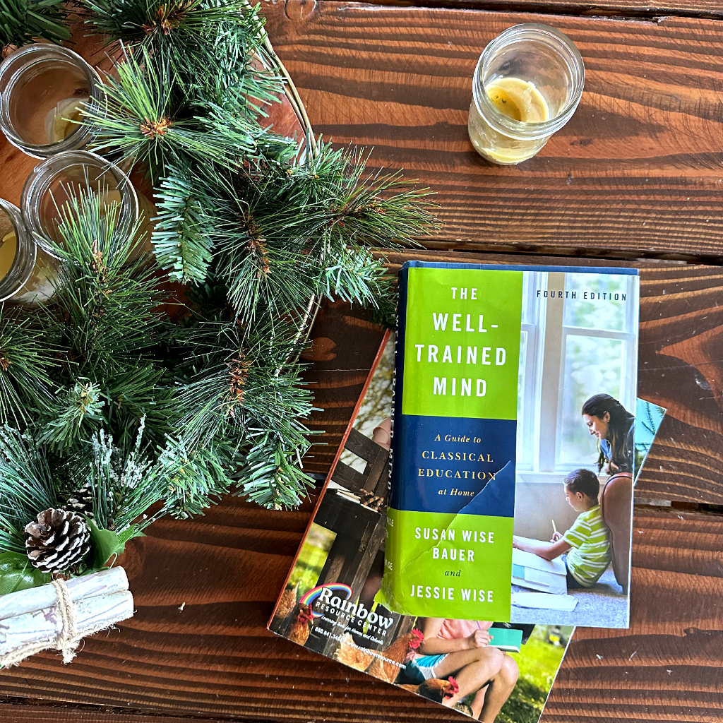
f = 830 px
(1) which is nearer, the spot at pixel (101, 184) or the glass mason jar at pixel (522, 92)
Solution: The spot at pixel (101, 184)
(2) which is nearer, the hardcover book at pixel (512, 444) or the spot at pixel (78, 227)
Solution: The spot at pixel (78, 227)
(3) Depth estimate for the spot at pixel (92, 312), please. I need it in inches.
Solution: 18.2 inches
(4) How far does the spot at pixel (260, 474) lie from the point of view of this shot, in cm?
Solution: 52.5 centimeters
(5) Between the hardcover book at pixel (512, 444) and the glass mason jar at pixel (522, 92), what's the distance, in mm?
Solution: 250 millimeters
